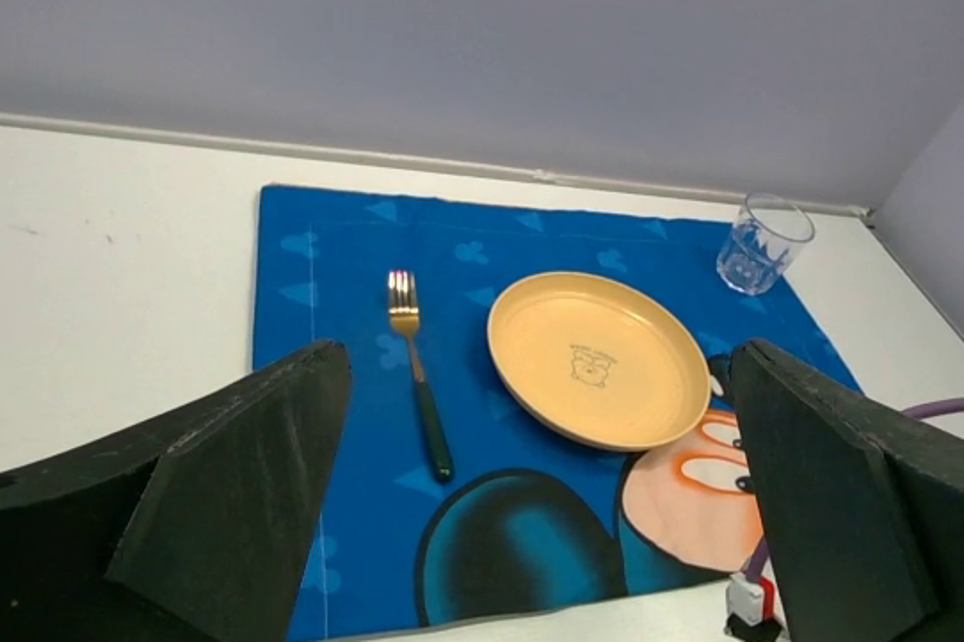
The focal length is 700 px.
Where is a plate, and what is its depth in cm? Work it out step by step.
Pixel: (591, 354)
Edge pixels: (499, 295), (695, 425)
Size in pixels = sqrt((695 - 499)^2 + (425 - 295)^2) = 235 px
True size ≈ 19.6 cm
Depth = focal length * true size / size in pixels = 700 * 19.6 / 235 = 58.4 cm
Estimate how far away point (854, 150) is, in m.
0.95
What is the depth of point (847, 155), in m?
0.95
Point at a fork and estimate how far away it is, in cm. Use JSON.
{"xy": [402, 280], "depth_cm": 59.7}
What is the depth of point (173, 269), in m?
0.54
